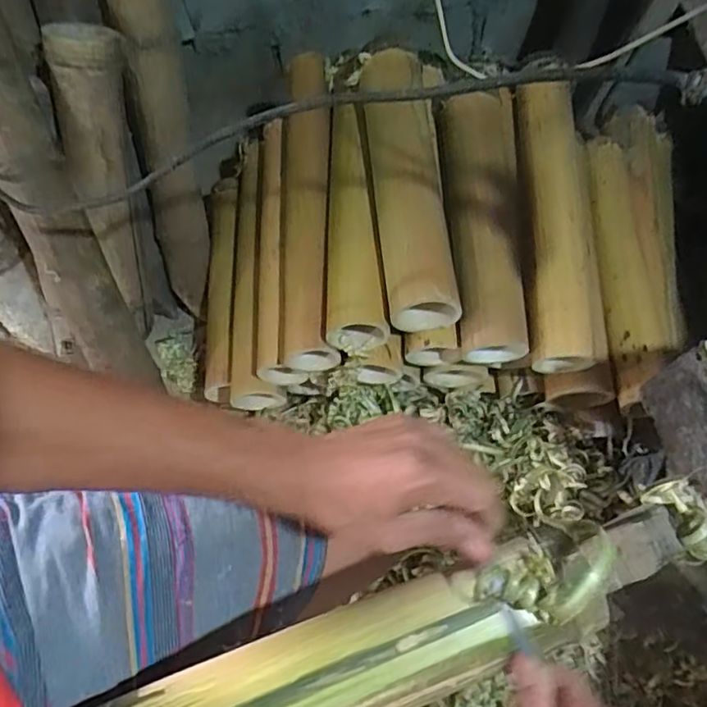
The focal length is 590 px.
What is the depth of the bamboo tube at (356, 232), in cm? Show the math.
Opposite edges: (354, 105), (354, 353)
Real size: about 29.4 cm
Size in pixels = 353 - 105 = 248 px
Distance = focal length * real size / size in pixels = 590 * 29.4 / 248 = 69.9 cm
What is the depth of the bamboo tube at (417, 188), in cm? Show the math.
Opposite edges: (388, 49), (427, 330)
Real size: about 32.3 cm
Size in pixels = sqrt((427 - 388)^2 + (330 - 49)^2) = 284 px
Distance = focal length * real size / size in pixels = 590 * 32.3 / 284 = 67.1 cm
